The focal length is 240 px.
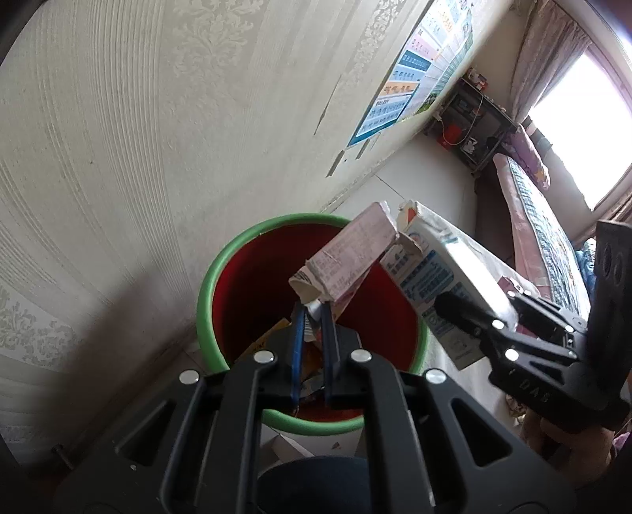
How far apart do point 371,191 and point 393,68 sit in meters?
0.80

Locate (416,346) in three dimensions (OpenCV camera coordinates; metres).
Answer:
(0.113, 0.108, 0.235)

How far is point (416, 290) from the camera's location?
164mm

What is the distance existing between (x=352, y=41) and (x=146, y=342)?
0.59 meters

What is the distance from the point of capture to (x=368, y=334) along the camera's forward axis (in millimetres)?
344

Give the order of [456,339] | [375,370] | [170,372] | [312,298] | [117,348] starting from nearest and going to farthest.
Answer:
[375,370] → [312,298] → [456,339] → [117,348] → [170,372]

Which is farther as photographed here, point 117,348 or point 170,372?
point 170,372

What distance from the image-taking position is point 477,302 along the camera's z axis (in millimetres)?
127

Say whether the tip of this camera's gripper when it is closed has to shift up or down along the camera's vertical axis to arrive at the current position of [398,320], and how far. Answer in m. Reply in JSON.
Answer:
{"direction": "down", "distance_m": 0.056}

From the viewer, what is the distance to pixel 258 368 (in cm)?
7.0

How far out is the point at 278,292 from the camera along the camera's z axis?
0.37 metres

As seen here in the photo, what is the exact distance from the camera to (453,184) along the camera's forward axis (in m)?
1.62

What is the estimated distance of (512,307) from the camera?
0.437ft

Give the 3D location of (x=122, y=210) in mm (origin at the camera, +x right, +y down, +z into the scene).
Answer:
(-164, -32, 158)

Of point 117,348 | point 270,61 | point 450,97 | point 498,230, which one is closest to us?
point 270,61

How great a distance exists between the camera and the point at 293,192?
49.7 cm

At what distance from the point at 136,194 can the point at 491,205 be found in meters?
1.78

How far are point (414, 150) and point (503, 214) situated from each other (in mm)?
854

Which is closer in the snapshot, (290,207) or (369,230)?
(369,230)

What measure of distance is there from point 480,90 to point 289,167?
2.54 meters

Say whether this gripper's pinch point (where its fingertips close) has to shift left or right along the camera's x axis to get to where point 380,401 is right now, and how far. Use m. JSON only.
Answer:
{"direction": "right", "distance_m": 0.018}

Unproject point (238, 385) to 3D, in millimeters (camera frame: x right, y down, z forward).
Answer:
(-22, 40, 61)

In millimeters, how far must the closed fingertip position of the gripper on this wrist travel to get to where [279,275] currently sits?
225

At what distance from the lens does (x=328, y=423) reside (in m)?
0.16

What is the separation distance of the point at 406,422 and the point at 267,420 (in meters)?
0.15

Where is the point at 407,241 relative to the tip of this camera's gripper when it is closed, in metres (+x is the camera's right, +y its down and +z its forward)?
(0.065, -0.040, 0.029)
